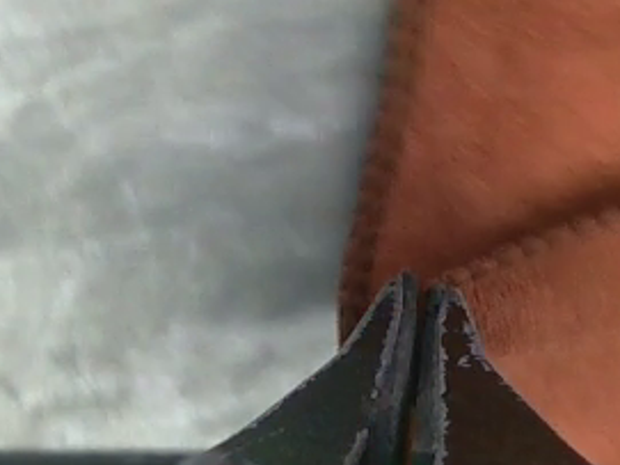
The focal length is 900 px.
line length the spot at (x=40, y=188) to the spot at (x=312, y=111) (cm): 4
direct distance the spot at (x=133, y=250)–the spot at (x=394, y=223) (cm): 4
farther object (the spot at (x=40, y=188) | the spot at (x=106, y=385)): spot at (x=106, y=385)
